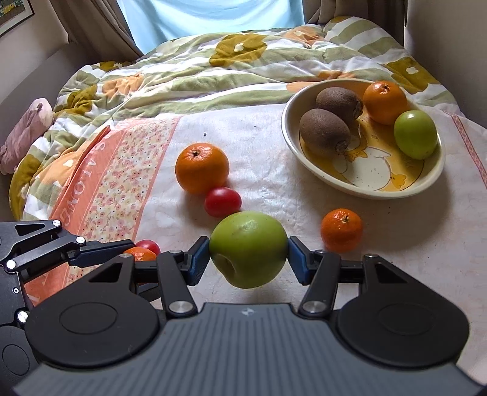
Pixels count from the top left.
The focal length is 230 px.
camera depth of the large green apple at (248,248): 11.8 centimetres
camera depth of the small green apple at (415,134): 18.2 centimetres
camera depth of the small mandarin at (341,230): 16.4 centimetres
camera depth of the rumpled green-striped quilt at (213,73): 74.6 centimetres
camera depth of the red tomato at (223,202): 20.8 centimetres
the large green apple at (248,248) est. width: 4.6 centimetres
